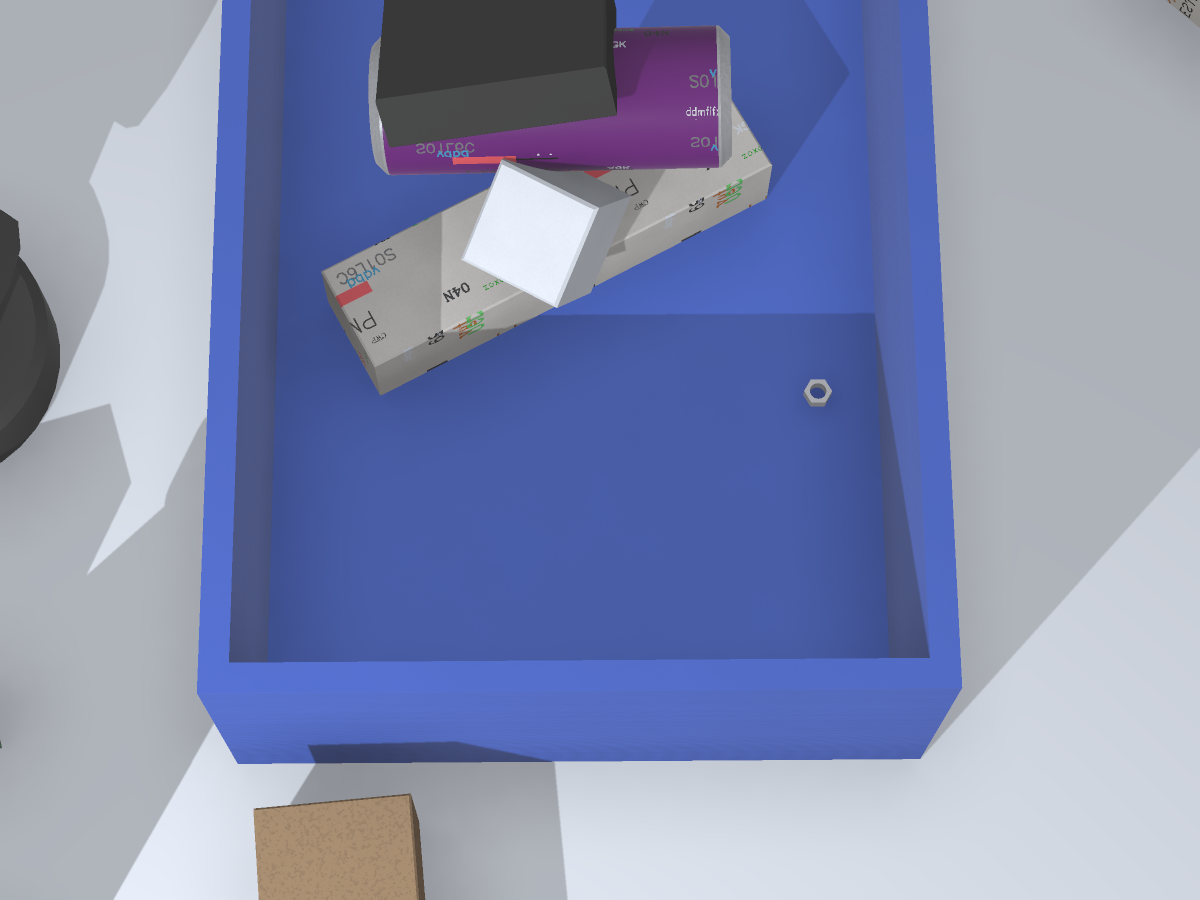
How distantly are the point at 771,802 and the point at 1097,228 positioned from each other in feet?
0.894

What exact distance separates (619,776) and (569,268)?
194 mm

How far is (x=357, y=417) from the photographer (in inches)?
42.95

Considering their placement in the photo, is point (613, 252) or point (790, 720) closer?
point (790, 720)

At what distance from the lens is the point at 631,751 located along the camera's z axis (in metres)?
1.035

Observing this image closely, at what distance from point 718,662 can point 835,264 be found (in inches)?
9.15

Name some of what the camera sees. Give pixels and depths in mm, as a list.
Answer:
- block (546, 230): 1025 mm
- nut (817, 385): 1094 mm

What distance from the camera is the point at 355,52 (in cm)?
114.0

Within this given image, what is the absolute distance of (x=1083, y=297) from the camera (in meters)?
1.112

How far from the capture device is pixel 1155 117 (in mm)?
1137

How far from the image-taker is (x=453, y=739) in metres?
1.012

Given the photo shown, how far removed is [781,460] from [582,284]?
0.109 m

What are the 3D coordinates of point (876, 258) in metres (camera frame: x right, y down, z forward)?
(0.110, -0.076, 1.099)

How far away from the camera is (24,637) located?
41.94 inches

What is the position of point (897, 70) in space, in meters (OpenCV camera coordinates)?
(0.110, -0.141, 1.025)

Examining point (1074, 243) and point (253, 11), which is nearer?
point (253, 11)

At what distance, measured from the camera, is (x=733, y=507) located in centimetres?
108.1
